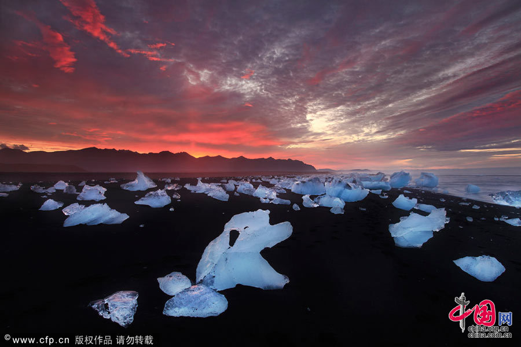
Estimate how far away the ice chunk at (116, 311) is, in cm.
147.7
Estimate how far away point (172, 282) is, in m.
1.863
